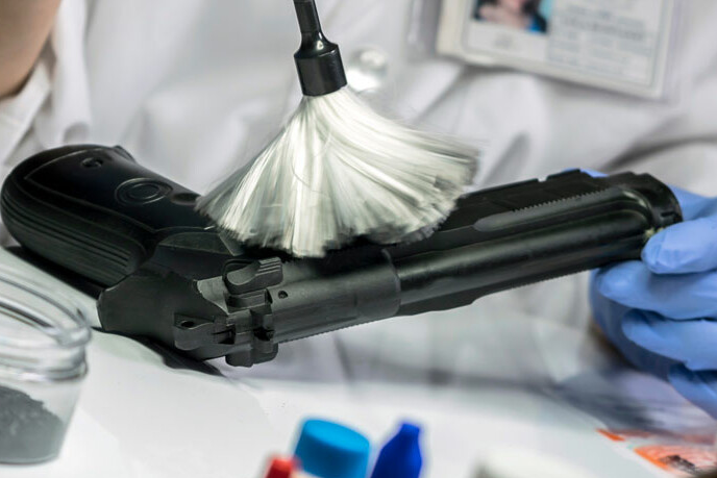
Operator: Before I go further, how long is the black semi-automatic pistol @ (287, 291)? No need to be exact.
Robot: Probably 0.21 m.
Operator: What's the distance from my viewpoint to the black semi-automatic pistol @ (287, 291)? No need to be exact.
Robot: It's about 0.54 m away.
